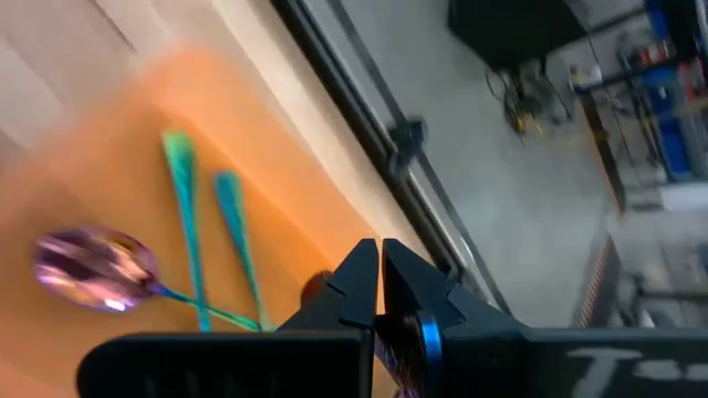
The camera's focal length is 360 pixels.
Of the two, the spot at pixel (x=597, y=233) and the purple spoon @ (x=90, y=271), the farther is the spot at pixel (x=597, y=233).
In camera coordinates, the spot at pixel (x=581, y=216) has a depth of 332 centimetres.
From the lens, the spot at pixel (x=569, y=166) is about 328 centimetres away.
